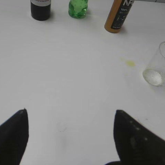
* **jaw alignment to the green soda bottle at pixel (78, 8) (m; count right and down as positive):** 0.024, -0.088
* **forward TCP travel left to the wine bottle at pixel (40, 9) (m):** 0.409
* **the NFC bottle at pixel (119, 16) horizontal offset from tool tip (m; positive means right):** 0.131
* **lateral correction for the wine bottle at pixel (40, 9):** left
* **the NFC bottle at pixel (119, 16) approach depth from the jaw tips (m):** 0.379
